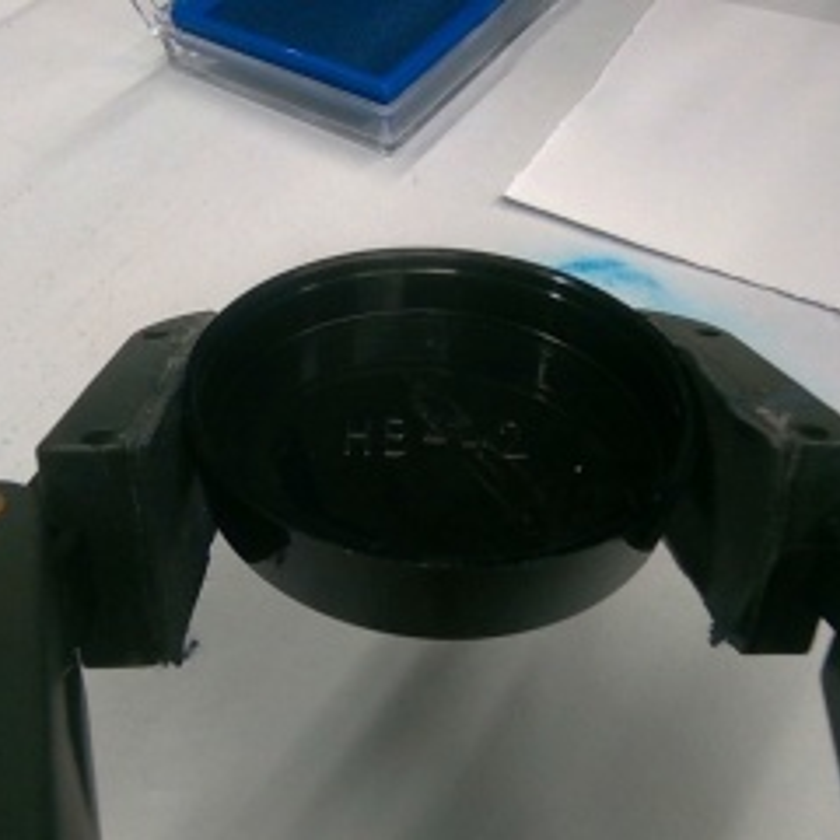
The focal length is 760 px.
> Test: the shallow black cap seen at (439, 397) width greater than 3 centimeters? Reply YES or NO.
YES.
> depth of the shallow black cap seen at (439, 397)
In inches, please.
4.1 inches.
